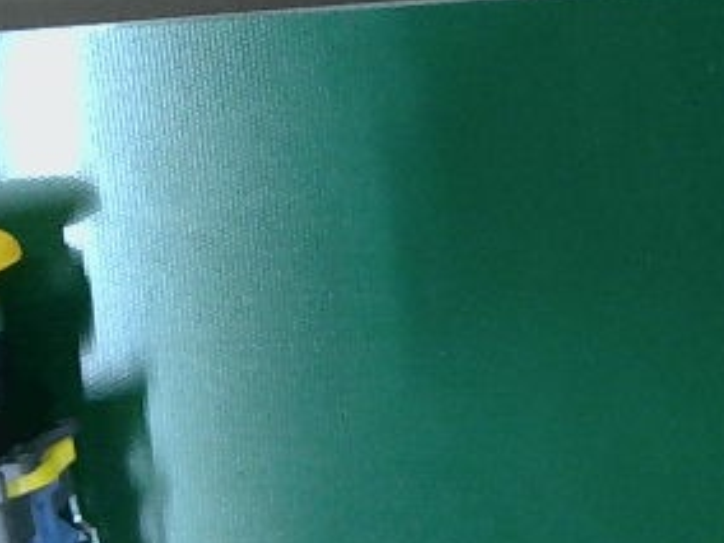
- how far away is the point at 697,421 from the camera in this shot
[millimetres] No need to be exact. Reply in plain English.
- The camera is separated from the point at 697,421 by 210mm.
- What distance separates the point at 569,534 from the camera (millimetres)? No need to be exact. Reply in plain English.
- The camera is separated from the point at 569,534 by 216mm.
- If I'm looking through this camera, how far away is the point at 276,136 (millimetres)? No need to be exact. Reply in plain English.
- The depth at the point at 276,136 is 213mm.
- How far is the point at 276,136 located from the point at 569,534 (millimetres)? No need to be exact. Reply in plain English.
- The 3D distance between the point at 276,136 and the point at 569,534 comes to 87mm.
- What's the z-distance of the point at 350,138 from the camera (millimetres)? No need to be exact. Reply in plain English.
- The z-distance from the camera to the point at 350,138 is 211mm.
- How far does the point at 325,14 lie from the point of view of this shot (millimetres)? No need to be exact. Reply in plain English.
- The range from the camera to the point at 325,14 is 208mm.
